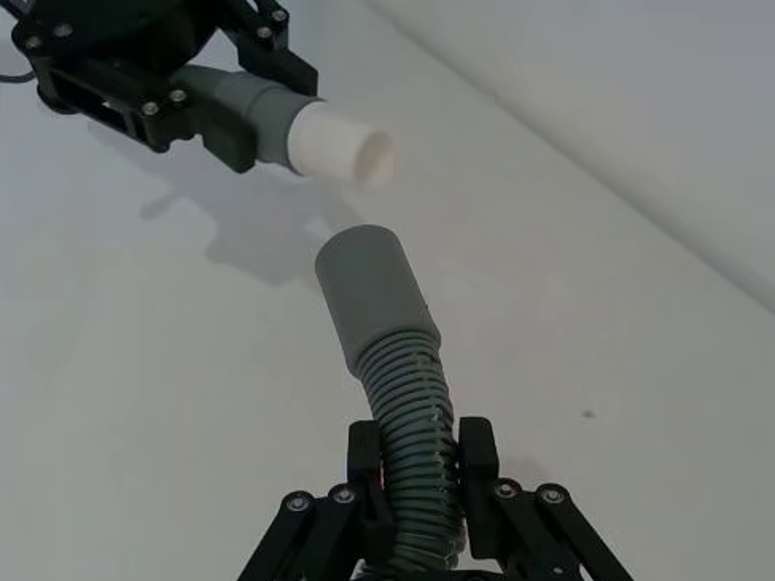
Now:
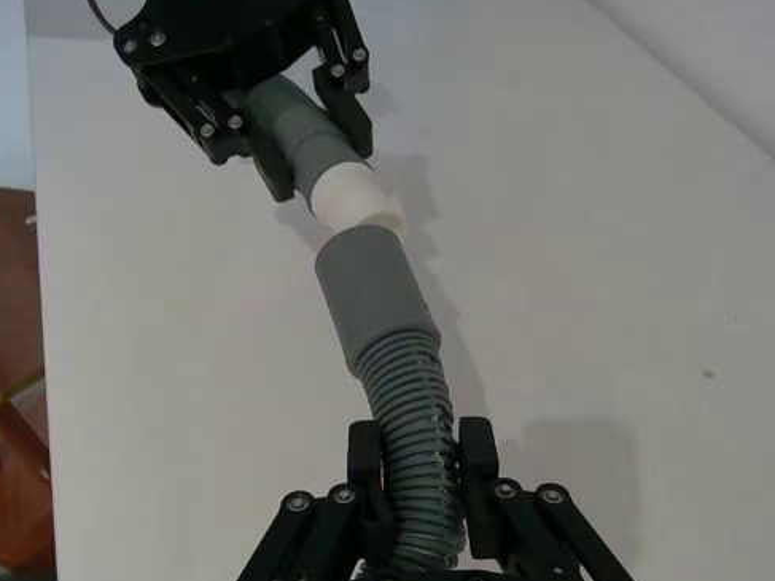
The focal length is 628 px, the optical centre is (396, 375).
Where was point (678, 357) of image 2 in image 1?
[544, 399]
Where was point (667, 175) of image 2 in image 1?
[518, 222]
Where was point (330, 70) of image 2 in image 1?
moved
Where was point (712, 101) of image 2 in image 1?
[552, 152]
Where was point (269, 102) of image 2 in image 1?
moved
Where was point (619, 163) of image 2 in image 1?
[472, 212]
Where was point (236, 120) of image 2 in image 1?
moved
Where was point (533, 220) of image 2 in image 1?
hidden
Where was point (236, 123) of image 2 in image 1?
moved
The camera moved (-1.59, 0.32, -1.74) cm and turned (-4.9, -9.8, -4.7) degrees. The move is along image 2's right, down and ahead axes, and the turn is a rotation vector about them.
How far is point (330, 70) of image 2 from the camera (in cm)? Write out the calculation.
Same point in image 1: it moved, so can't triangulate
Depth ≈ 22.4 cm
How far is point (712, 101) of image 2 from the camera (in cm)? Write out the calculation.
Same point in image 1: (552, 152)
Lens distortion: small
Without the rotation = (552, 152) rotated by (4.9, 9.8, 4.7) degrees = (703, 92)
Disparity in x = 703 − 712 = -9 px, too small to triangulate
Depth ≈ 43.4 cm
